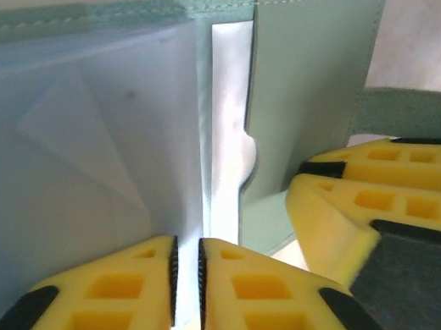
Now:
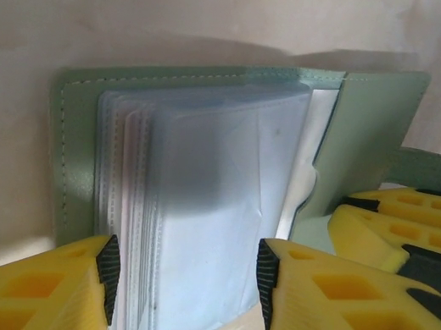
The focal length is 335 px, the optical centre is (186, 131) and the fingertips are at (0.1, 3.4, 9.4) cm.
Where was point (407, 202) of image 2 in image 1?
[380, 159]
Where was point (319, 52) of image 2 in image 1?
out of view
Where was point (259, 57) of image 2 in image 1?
out of view
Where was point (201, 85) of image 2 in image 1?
[8, 39]
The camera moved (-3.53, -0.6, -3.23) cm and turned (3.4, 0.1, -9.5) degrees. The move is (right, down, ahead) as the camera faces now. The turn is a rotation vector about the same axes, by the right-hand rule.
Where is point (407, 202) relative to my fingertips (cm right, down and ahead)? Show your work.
Same point in image 1: (380, 159)
Lens distortion: small
Corrected for the turn = (380, 159) rotated by (-3.4, -0.1, 9.5) degrees = (372, 211)
Disparity in x = 372 - 407 = -35 px
Pixels from centre = 372 - 186 = 186 px
Depth = (focal length * move right - pixels from centre * move ahead) / disparity = (335 * (-3.53) - 186 * (-3.23)) / (-35) = (-1182.55 - (-600.78)) / (-35) = -581.77 / (-35) = 16.6 cm
Right of the camera ≈ 11.2 cm
Down from the camera ≈ 3.6 cm
From the fingertips = (right, down, depth) - fingertips = (11.2, 3.6, 16.6) - (0.1, 3.4, 9.4) = (11.1, 0.2, 7.2) cm
Would closing now pinch that exact spot? no
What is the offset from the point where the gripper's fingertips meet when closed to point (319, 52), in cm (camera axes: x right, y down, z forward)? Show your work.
Same point in image 1: out of view, so can't triangulate
Depth ≈ 12.1 cm
Right of the camera = (x - centre x) * depth / focal length = (319 - 186) * 12.1 / 335 = 4.8 cm
Down from the camera = (y - centre y) * depth / focal length = (52 - 131) * 12.1 / 335 = -2.9 cm
From the fingertips = (right, down, depth) - fingertips = (4.8, -2.9, 12.1) - (0.1, 3.4, 9.4) = (4.7, -6.3, 2.7) cm
Would closing now pinch that exact spot? no
